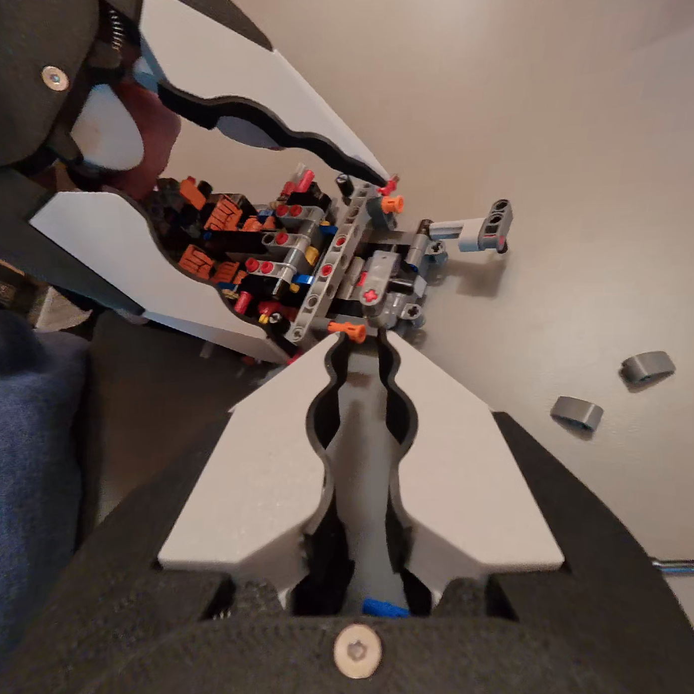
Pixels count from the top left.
Q1. hey which is further back, the spot at 686,42 or the spot at 357,612
A1. I'd go with the spot at 686,42.

Q2. how much deeper in the frame is the spot at 23,360 than the spot at 7,212
A2. Around 88 millimeters deeper.

Q3. How far does the spot at 686,42 sit from the spot at 372,316?
A3. Close to 193 millimeters.

Q4. I'd like to know the distance between the spot at 357,612 and the spot at 23,360.
A4. About 208 millimeters.

Q5. Camera-to-spot at 372,316 range?
A5. 168 millimeters or so.

Q6. Figure out whether the spot at 492,513 or the spot at 582,333 is nearer the camera.
A6. I'd say the spot at 492,513.

Q7. Compute the norm of the vector from the spot at 582,333 to the spot at 7,212.
A7. approx 196 millimeters

